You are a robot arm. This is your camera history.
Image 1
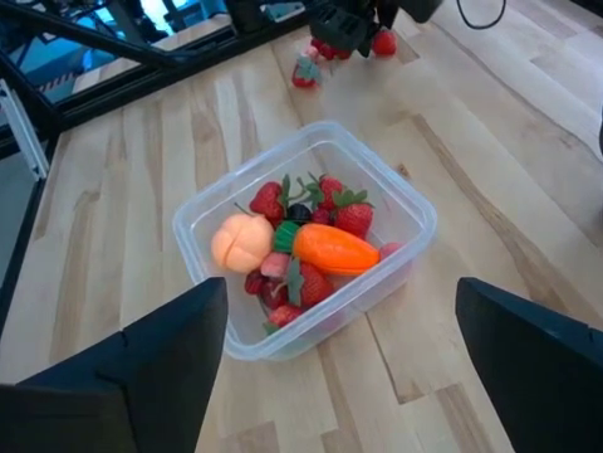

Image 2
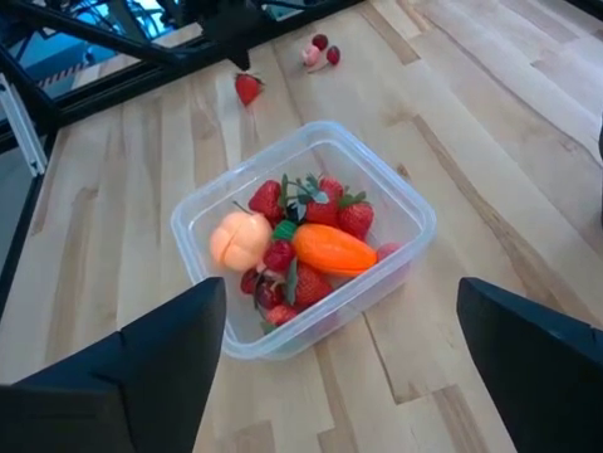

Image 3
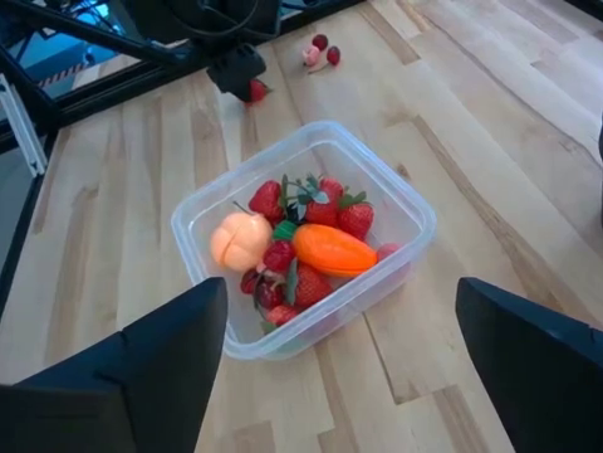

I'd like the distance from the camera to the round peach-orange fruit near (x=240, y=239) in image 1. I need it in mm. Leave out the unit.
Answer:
342
